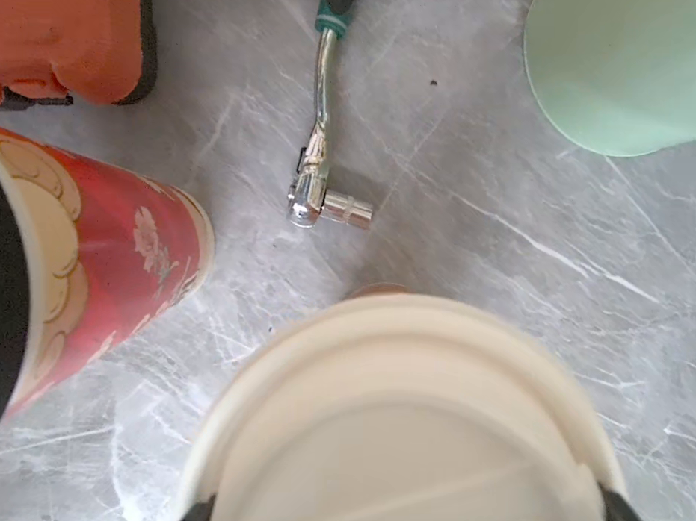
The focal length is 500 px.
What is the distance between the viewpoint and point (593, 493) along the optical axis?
82 millimetres

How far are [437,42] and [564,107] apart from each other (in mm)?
71

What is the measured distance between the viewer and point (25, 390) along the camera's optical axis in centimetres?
11.3

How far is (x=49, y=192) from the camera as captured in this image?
0.12 meters

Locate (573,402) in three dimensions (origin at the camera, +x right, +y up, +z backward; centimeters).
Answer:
(4.2, -2.5, -9.1)

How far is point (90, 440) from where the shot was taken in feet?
0.91

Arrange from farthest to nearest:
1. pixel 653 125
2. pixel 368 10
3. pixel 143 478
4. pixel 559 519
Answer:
1. pixel 143 478
2. pixel 368 10
3. pixel 653 125
4. pixel 559 519

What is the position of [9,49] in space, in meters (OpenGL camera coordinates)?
(-0.133, 0.078, -0.207)

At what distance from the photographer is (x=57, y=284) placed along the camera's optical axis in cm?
11.5

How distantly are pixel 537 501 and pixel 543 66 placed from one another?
0.21 m

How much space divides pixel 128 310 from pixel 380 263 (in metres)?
0.13

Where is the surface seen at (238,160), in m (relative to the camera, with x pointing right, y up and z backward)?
(-0.055, 0.049, -0.263)

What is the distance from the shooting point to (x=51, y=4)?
20.5 cm

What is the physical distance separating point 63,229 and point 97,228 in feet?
0.06

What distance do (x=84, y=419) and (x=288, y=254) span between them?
5.28 inches

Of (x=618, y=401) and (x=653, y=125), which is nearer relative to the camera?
(x=653, y=125)

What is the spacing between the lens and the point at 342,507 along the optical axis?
8.3cm

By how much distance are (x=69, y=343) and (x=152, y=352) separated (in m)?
0.15

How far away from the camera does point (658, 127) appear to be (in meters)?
0.19

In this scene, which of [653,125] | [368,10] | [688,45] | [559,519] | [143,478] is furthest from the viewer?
[143,478]

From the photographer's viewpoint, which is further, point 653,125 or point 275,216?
point 275,216

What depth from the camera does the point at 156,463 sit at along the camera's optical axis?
276mm

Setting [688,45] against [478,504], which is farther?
[688,45]
